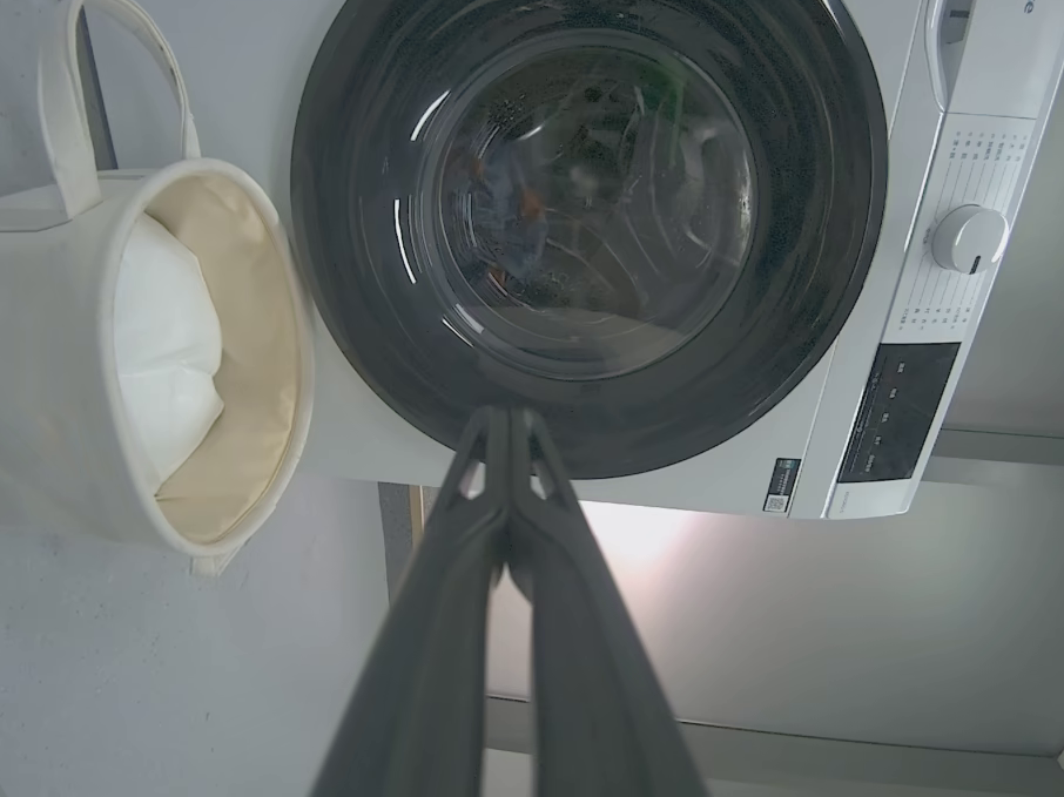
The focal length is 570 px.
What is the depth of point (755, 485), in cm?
58.1
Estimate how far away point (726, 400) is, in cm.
50.9
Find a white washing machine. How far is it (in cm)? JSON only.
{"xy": [644, 170], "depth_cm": 50.5}
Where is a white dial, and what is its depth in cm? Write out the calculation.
Pixel: (972, 229)
Edge pixels: (960, 272), (977, 206)
Apparent size = sqrt((977 - 960)^2 + (272 - 206)^2) = 68 px
Real size ≈ 5.4 cm
Distance = focal length * real size / apparent size = 570 * 5.4 / 68 = 45.3 cm
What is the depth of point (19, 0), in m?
0.435
